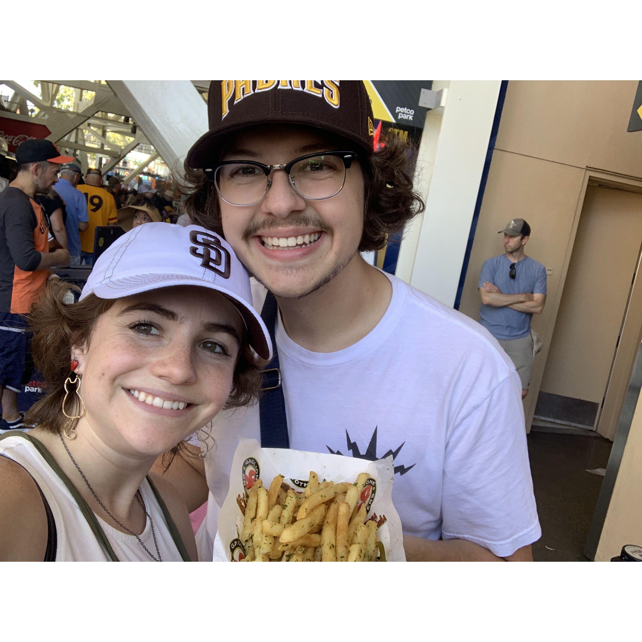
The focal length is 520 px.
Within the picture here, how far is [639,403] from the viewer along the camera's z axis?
3295 mm

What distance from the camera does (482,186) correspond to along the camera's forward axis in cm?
538

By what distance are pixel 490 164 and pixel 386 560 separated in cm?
529

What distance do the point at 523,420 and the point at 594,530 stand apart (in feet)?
9.48

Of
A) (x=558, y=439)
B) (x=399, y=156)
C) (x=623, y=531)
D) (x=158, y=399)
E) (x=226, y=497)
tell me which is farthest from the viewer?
(x=558, y=439)

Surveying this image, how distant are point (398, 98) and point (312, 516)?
4608 mm

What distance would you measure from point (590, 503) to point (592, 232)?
3.56m

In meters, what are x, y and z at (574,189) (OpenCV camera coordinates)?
(2.96, -1.53, 6.02)

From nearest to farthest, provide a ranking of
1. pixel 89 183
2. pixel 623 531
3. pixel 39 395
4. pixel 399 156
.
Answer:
pixel 399 156
pixel 623 531
pixel 39 395
pixel 89 183

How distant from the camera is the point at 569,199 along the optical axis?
6031 mm

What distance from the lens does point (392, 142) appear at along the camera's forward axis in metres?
2.05

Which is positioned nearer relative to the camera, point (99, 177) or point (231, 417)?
point (231, 417)

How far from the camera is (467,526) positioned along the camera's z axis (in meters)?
1.58

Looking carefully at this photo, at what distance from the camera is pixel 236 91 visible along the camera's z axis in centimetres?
142

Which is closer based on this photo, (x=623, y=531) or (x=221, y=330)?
(x=221, y=330)

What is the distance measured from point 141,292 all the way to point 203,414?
1.10 ft

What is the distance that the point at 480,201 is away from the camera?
5410 mm

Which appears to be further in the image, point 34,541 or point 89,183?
point 89,183

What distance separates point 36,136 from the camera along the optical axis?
48.8 feet

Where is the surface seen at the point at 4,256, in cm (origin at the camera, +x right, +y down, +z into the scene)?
(-255, -52, 416)

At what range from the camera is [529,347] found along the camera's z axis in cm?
566

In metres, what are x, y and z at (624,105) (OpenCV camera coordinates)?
(3.44, -2.44, 5.84)

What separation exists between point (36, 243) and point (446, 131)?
3840mm
